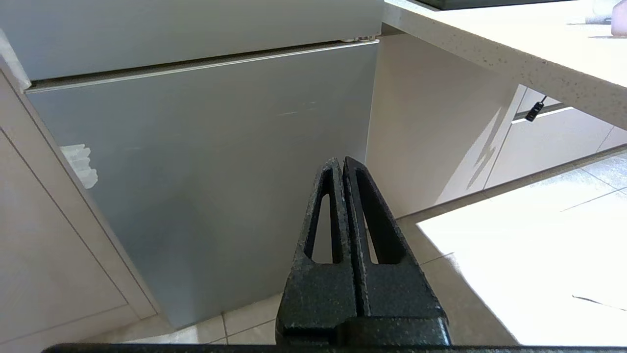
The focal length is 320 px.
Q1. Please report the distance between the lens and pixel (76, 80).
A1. ~0.517m

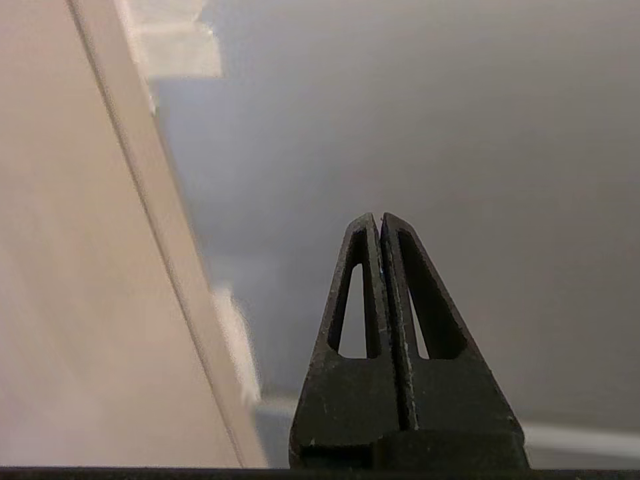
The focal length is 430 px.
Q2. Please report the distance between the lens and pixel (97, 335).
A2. ~0.496m

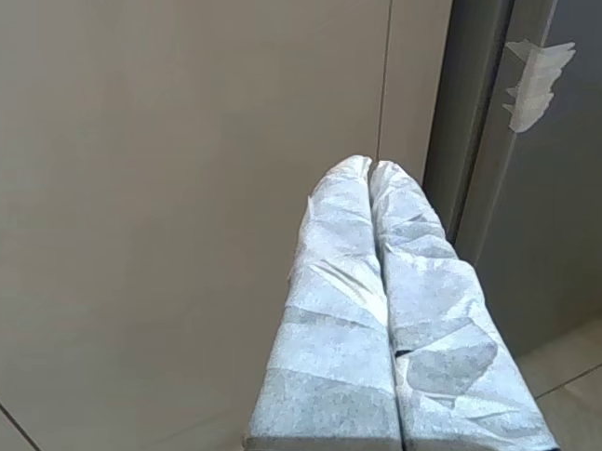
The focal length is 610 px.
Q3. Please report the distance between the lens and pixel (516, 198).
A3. ~0.703m

